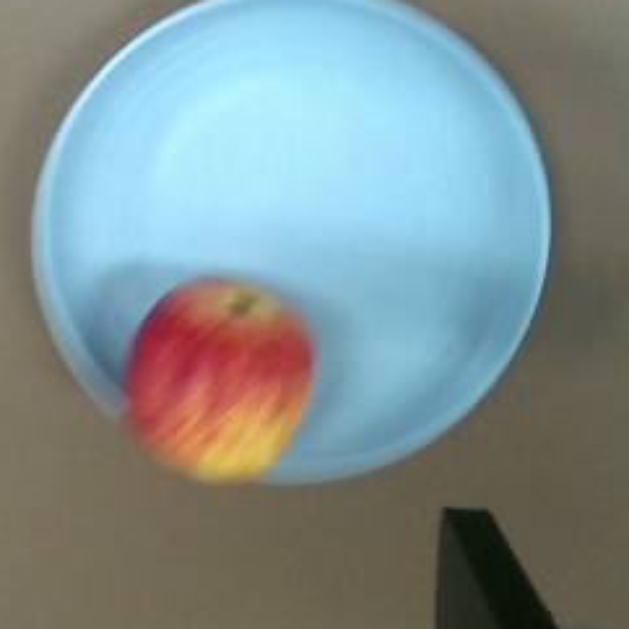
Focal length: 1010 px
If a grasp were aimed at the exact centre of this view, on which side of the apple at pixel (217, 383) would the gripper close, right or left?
right
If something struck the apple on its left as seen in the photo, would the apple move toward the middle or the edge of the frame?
the middle
